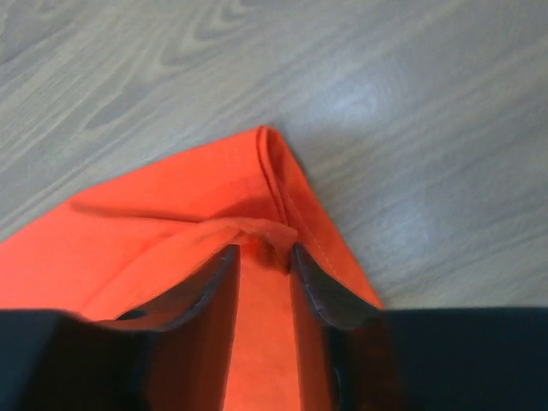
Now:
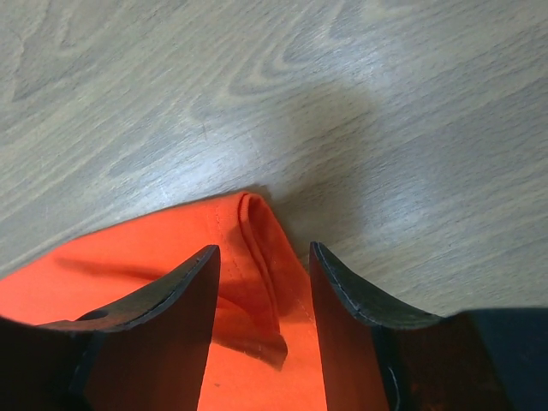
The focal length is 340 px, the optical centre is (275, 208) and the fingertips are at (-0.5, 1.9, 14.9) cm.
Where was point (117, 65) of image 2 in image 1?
[93, 22]
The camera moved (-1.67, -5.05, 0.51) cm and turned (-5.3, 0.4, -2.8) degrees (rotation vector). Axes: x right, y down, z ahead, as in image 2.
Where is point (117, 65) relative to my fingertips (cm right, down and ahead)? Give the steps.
Match in image 1: (93, 22)
Lens distortion: small
Without the rotation = (93, 22) rotated by (5.3, -0.4, 2.8) degrees = (90, -32)
Parallax in y = -32 - 65 = -97 px
Pixels from centre = -32 - 208 = -240 px
Depth = (focal length * move down - pixels from centre * move ahead) / parallax = (340 * (-5.05) - (-240) * 0.51) / (-97) = (-1717 - (-122.4)) / (-97) = -1594.6 / (-97) = 16.4 cm
Right of the camera = (x - centre x) * depth / focal length = (117 - 275) * 16.4 / 340 = -7.6 cm
Down from the camera = (y - centre y) * depth / focal length = (65 - 208) * 16.4 / 340 = -6.9 cm
Offset = (right, down, depth) - fingertips = (-7.6, -6.9, 16.4) - (-0.5, 1.9, 14.9) = (-7.1, -8.8, 1.5) cm
Between the fingers? no
